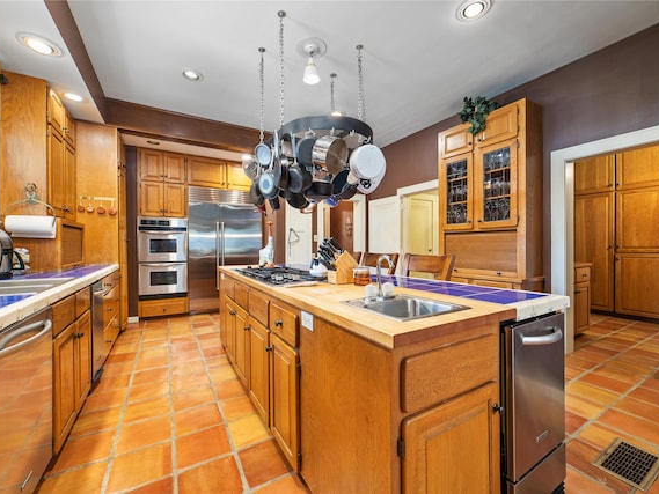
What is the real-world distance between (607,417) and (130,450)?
2895 millimetres

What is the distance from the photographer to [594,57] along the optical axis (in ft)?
8.47

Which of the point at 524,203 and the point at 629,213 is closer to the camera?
the point at 524,203

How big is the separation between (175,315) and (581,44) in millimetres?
5492

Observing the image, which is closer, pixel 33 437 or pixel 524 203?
pixel 33 437

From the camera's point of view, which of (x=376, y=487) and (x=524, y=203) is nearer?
(x=376, y=487)

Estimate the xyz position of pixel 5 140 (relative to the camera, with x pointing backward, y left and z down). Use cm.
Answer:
(-215, 255, -84)

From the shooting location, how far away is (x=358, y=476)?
3.02 feet

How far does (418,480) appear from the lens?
33.0 inches

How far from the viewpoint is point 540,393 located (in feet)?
3.84

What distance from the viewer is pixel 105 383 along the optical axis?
224 centimetres

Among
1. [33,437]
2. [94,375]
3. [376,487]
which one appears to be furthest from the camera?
[94,375]

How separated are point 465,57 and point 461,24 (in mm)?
459

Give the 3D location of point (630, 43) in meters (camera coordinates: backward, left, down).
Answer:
(-2.40, -2.44, -1.66)

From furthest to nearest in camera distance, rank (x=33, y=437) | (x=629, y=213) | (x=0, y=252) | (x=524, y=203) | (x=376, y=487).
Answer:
(x=629, y=213) > (x=524, y=203) > (x=0, y=252) > (x=33, y=437) > (x=376, y=487)

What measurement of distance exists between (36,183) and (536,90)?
4681 millimetres

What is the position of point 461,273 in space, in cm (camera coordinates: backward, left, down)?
(-329, -149, 30)

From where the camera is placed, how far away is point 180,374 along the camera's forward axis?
2.42 metres

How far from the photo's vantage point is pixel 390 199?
4.79 metres

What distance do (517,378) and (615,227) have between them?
4861mm

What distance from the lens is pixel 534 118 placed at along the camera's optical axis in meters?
2.85

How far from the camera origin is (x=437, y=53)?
8.27ft

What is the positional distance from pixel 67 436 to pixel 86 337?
576mm
